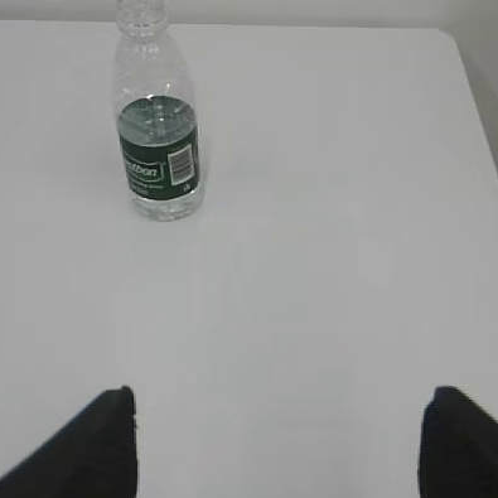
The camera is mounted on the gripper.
[request] Give me the fingertip distance to the bottle. No need to be exact.
[reply] 356 mm
